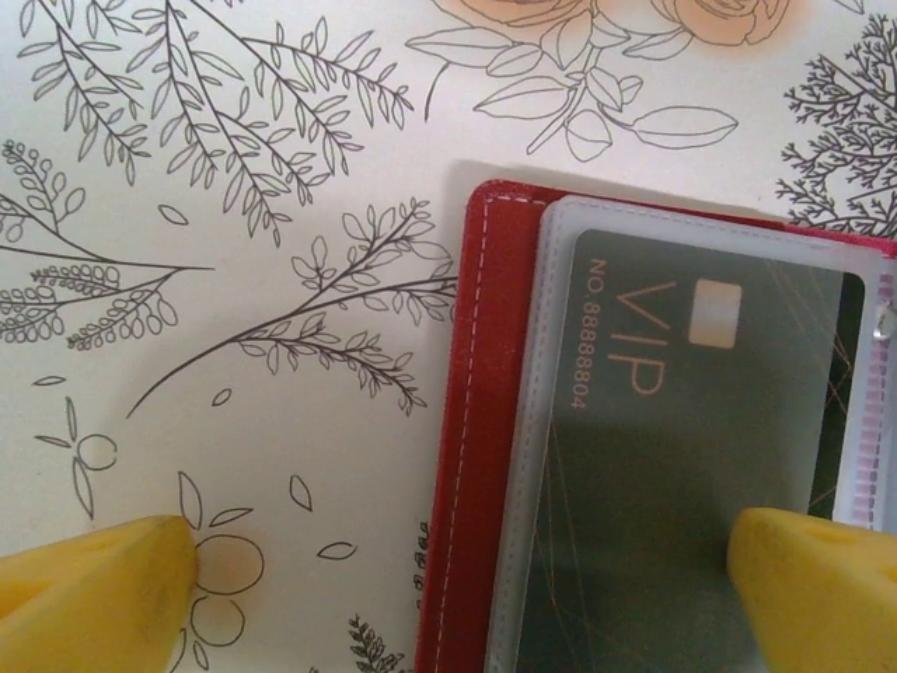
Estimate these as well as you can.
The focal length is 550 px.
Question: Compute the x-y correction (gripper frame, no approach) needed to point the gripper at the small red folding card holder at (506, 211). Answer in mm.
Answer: 7 millimetres right, then 50 millimetres up

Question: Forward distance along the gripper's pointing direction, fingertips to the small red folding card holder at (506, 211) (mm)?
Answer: 25 millimetres

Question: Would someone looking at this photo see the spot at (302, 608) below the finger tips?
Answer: yes

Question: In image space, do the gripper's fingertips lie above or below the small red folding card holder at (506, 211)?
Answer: below

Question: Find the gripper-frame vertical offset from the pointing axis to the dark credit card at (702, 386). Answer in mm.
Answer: 24 millimetres up

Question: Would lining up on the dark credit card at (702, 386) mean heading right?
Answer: yes

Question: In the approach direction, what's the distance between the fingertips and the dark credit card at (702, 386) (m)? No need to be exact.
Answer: 0.01 metres

